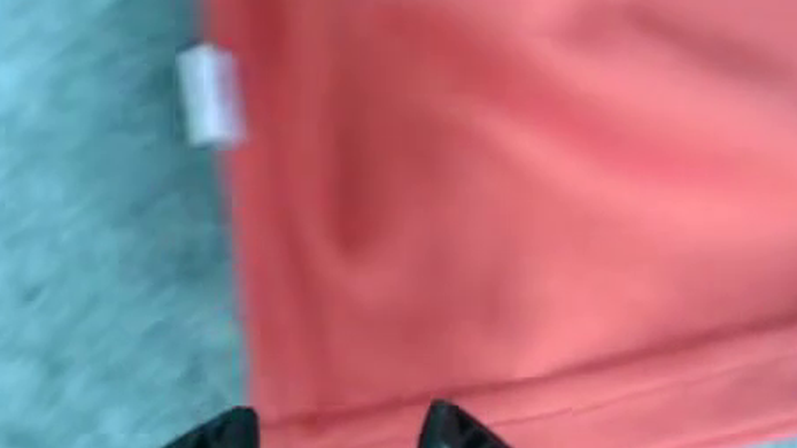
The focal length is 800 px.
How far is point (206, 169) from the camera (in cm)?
15.4
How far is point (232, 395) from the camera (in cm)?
15.4
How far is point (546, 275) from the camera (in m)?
0.146
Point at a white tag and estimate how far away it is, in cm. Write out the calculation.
Pixel: (204, 94)
Edge pixels: (202, 42), (218, 147)
Size in pixels = √((218 − 202)² + (147 − 42)²) = 106 px
Physical size ≈ 2.0 cm
Distance = focal length × physical size ÷ size in pixels = 800 × 2.0 ÷ 106 = 15.1 cm
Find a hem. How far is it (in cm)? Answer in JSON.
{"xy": [346, 441], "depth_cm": 14.7}
